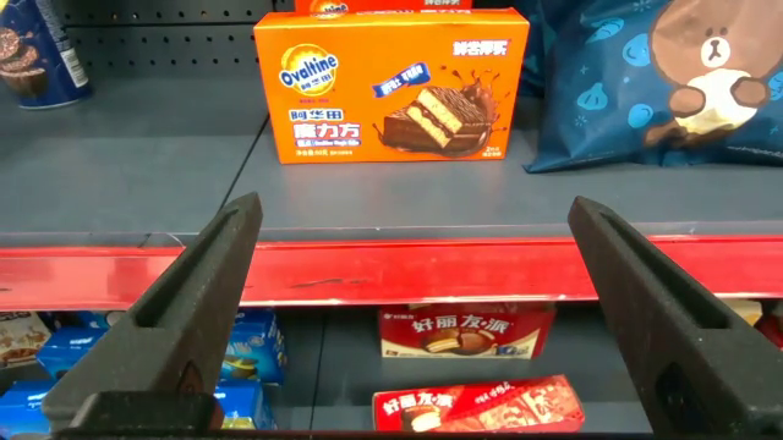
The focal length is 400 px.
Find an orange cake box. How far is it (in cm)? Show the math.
Location: (389, 81)
Opposite edges: (264, 88), (516, 84)
Size in pixels = √((516 − 264)² + (88 − 84)²) = 252 px
Physical size ≈ 17.5 cm
Distance from the camera = focal length × physical size ÷ size in pixels = 400 × 17.5 ÷ 252 = 27.8 cm
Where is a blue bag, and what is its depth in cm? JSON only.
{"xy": [664, 69], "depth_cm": 25.5}
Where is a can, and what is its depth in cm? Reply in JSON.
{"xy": [42, 71], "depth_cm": 38.4}
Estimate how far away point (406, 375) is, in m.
0.626
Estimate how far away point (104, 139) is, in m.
0.350
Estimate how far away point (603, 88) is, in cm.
26.8
